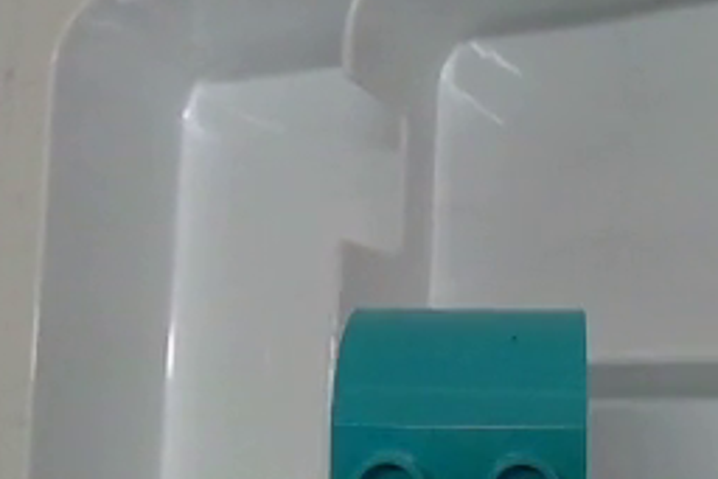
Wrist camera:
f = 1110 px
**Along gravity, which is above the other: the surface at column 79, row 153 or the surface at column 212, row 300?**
surface at column 79, row 153

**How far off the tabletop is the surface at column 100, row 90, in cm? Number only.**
3.1

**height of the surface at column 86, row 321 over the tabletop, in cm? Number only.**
2.9

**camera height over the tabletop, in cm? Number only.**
21.4

